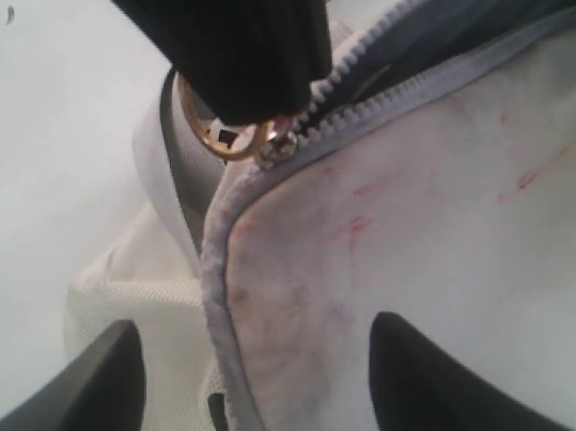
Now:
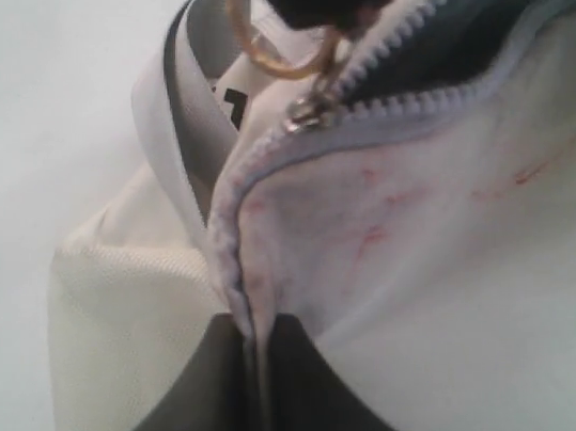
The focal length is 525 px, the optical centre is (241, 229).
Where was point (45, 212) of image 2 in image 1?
[41, 260]
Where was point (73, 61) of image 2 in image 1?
[59, 118]
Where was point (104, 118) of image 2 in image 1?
[91, 169]
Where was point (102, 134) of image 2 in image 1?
[89, 183]
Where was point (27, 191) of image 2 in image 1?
[23, 241]
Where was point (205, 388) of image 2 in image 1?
on the gripper
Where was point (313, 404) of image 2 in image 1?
on the gripper
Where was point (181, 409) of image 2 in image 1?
on the gripper
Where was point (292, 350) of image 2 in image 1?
on the gripper
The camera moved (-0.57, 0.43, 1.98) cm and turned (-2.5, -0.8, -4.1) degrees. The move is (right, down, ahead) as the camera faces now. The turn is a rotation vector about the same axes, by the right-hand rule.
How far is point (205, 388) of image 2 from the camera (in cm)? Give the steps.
Match in image 1: it moves with the camera, so can't triangulate
Depth by eye ≈ 8.7 cm
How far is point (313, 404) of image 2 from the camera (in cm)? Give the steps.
Match in image 1: it moves with the camera, so can't triangulate
Depth by eye ≈ 8.0 cm
